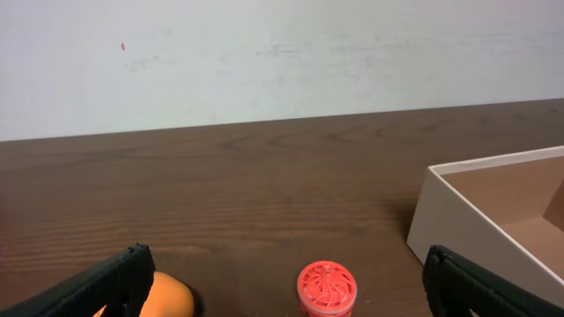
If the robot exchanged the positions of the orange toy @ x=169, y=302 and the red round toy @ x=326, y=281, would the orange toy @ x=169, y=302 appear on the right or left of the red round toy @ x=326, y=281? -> Right
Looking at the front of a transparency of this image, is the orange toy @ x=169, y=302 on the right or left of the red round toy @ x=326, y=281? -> Left
